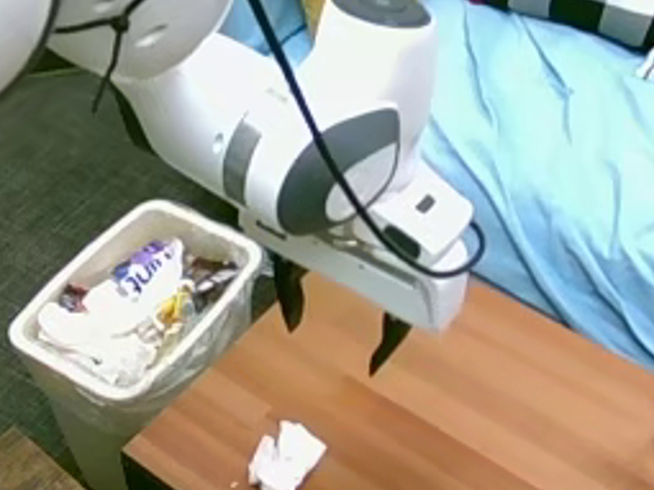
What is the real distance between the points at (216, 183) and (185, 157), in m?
0.028
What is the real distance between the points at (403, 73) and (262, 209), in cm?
13.0
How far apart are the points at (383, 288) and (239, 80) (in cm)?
23.1
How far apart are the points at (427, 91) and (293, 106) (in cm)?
11.3
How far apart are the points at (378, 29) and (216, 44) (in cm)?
11.0
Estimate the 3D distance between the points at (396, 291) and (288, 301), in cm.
13.6
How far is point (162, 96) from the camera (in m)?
0.656
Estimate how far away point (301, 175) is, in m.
0.616
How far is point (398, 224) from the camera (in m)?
0.728
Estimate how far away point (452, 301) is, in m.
0.775
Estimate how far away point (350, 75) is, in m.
0.634
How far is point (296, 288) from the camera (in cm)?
87.8
